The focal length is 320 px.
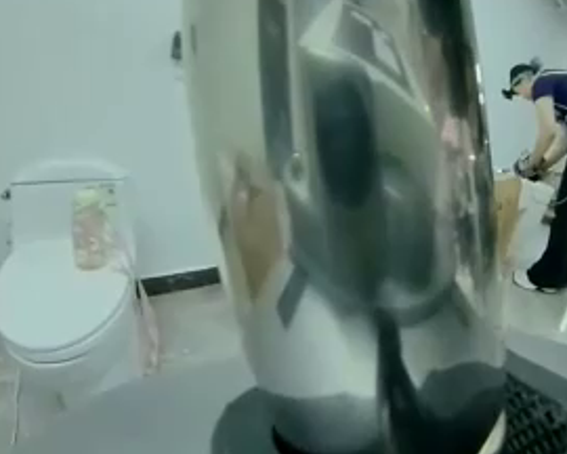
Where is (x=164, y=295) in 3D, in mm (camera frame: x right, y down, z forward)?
(-539, 308, 1528)

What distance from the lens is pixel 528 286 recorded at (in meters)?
1.378

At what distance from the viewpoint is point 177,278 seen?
154.5cm

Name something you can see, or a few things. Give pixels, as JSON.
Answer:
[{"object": "shiny wand", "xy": [337, 120]}]

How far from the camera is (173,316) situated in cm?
139.2

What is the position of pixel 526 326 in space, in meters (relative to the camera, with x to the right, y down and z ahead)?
(1.024, 0.506, 1.134)

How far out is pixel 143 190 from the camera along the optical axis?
1364 mm

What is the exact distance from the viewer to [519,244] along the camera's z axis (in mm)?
1901

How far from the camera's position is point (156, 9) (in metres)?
1.103

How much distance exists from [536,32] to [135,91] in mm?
3457

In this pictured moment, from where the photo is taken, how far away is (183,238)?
4.950 feet

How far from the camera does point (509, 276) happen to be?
153.0 cm
